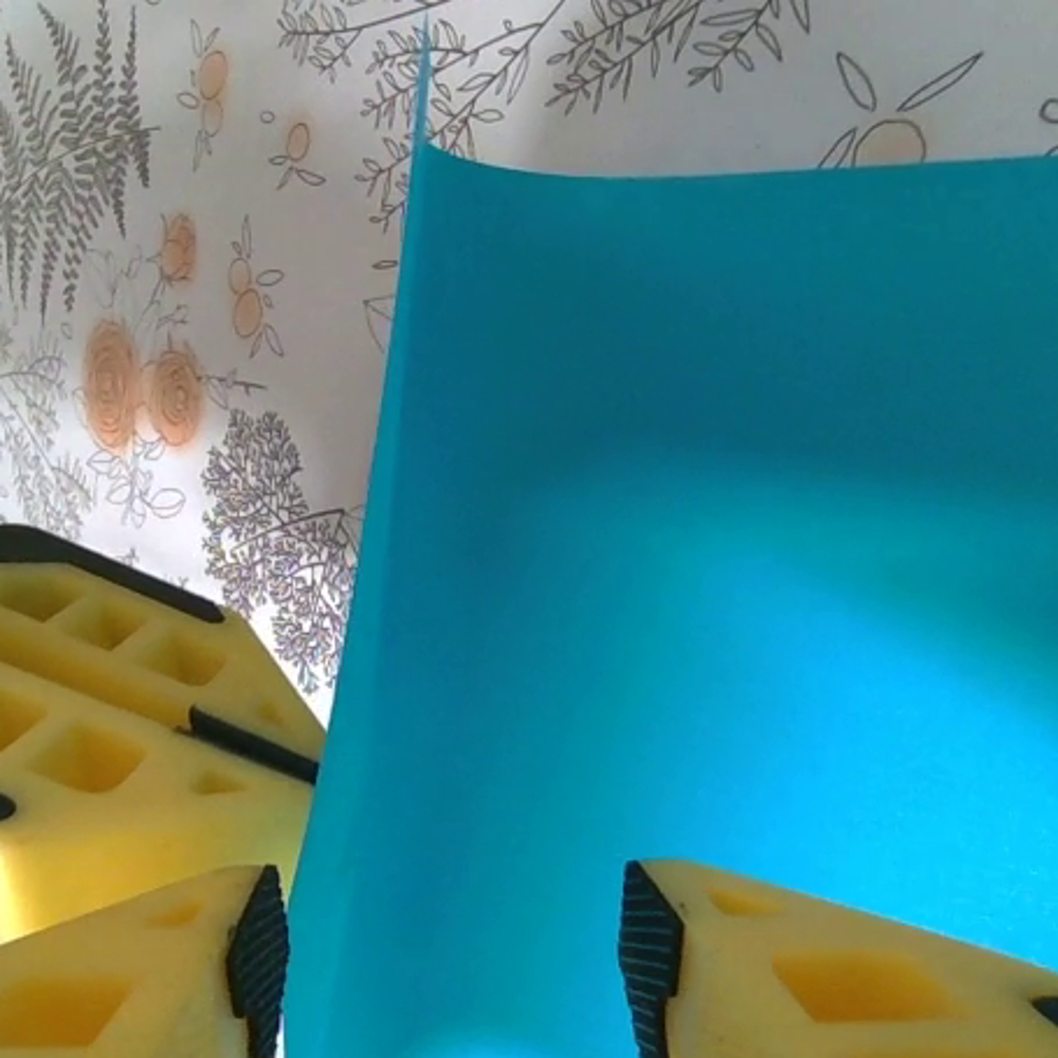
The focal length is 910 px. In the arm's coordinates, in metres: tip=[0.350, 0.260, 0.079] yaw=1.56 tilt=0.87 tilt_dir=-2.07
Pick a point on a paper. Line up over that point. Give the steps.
Paper: pixel (787, 512)
Where the gripper would land: (757, 767)
Gap right in the image ~ 0.006 m
Gap up in the image ~ 0.038 m
Image right, in the arm's axes = (cos(yaw), sin(yaw)) = (cos(1.56), sin(1.56)) = (0.011, 1.000)
Image up, in the arm's axes = (-sin(yaw), cos(yaw)) = (-1.000, 0.011)
Move = gap right * image right + gap up * image up = 0.006 * (0.011, 1.000) + 0.038 * (-1.000, 0.011) = (-0.038, 0.006) m
Goal = tip + move = (0.350, 0.260) + (-0.038, 0.006) = (0.312, 0.266) m
Length of the move = sqrt((-0.038)**2 + 0.006**2) = 0.038 m
Lined up before the move (within 0.02 m)? 0.038 >= 0.02, so no
